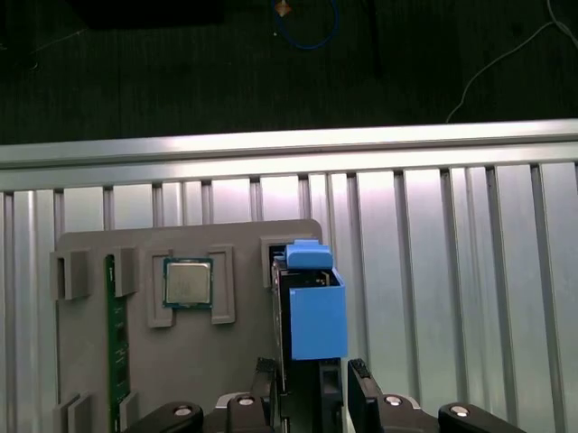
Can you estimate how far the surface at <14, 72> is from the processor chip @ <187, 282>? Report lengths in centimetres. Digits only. 122.9
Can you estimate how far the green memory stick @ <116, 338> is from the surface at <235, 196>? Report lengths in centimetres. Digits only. 13.6
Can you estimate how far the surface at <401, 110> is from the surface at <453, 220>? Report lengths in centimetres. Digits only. 92.9
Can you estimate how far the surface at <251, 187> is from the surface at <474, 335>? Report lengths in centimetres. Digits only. 21.9
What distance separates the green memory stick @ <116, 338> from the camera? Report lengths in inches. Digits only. 10.0
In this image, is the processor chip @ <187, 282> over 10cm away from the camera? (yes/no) Yes
